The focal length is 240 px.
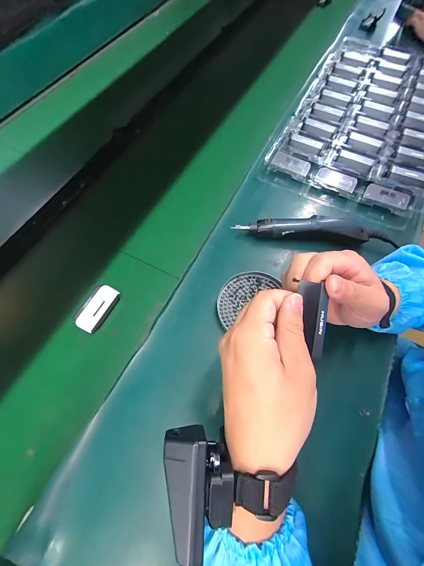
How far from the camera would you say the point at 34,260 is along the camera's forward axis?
0.46 metres

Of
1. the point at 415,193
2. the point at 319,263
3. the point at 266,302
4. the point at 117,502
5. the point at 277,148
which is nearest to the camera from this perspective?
the point at 266,302

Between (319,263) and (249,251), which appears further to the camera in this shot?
(249,251)

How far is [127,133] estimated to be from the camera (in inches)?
22.55

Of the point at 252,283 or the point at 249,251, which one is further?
the point at 249,251

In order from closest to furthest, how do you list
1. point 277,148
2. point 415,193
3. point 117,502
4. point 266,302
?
point 266,302, point 117,502, point 415,193, point 277,148

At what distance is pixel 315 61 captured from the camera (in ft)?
3.28

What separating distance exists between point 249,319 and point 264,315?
12 mm

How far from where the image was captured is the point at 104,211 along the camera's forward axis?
1.803ft

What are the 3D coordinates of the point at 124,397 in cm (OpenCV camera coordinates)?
(-12.0, 15.7, 33.5)

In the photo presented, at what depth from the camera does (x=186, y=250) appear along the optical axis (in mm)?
455

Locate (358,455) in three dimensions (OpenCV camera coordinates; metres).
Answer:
(0.190, 0.224, 0.316)

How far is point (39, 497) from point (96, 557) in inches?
3.73

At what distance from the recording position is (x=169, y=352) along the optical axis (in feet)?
1.23

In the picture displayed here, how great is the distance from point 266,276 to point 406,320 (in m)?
0.19

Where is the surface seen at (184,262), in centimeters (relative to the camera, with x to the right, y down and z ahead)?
(-5.0, -3.7, 44.0)

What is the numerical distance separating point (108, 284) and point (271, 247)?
28.9 cm

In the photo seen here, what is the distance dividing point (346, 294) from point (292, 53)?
3.884ft

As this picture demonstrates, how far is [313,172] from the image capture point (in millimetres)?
477

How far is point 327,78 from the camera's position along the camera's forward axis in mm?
577

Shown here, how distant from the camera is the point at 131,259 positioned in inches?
17.13

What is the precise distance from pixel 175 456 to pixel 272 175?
0.50 meters

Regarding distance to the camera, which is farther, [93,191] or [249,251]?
[93,191]
